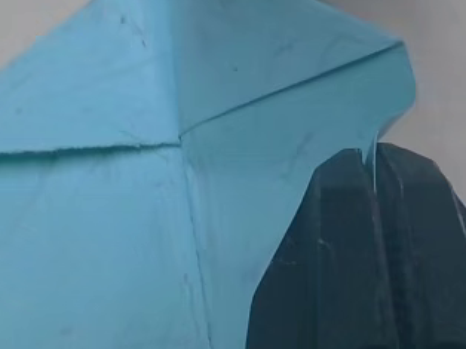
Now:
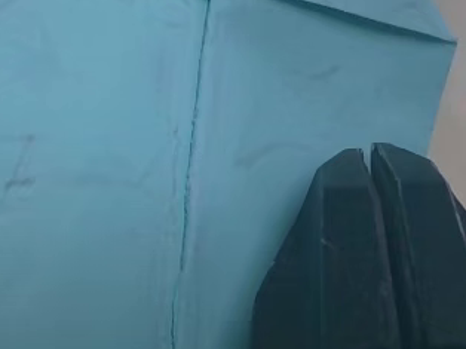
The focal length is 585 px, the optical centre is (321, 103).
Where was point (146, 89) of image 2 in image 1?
[145, 255]
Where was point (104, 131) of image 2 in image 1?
[117, 308]
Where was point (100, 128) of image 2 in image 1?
[113, 307]
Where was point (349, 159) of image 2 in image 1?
on the gripper
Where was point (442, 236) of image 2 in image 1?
on the gripper
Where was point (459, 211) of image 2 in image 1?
on the gripper
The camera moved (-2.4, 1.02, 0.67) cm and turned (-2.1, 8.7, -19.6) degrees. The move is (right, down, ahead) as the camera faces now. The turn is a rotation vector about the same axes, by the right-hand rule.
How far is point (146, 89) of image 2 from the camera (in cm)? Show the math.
Same point in image 1: (145, 255)
Lens distortion: small
Without the rotation = (145, 255) rotated by (2.1, -8.7, 19.6) degrees = (5, 155)
Disparity in x = 5 - 146 = -141 px
Pixels from centre = 5 - 321 = -316 px
Depth = (focal length × move right - pixels from centre × move ahead) / disparity = (585 × (-2.4) - (-316) × 0.67) / (-141) = (-1404 - (-211.72)) / (-141) = -1192.28 / (-141) = 8.5 cm
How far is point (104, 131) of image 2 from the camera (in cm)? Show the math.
Same point in image 1: (117, 308)
Lens distortion: small
Without the rotation = (117, 308) rotated by (2.1, -8.7, 19.6) degrees = (-44, 198)
Disparity in x = -44 - 104 = -148 px
Pixels from centre = -44 - 321 = -365 px
Depth = (focal length × move right - pixels from centre × move ahead) / disparity = (585 × (-2.4) - (-365) × 0.67) / (-148) = (-1404 - (-244.55)) / (-148) = -1159.45 / (-148) = 7.8 cm
